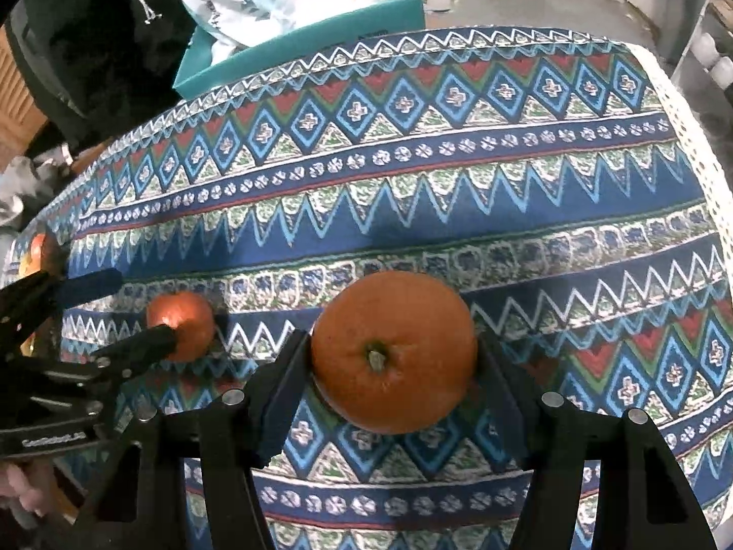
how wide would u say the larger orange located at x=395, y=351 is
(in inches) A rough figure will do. About 2 inches across.
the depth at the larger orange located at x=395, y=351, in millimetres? Its depth is about 94 millimetres.
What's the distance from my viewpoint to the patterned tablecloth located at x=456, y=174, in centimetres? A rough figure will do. Depth: 18 centimetres.
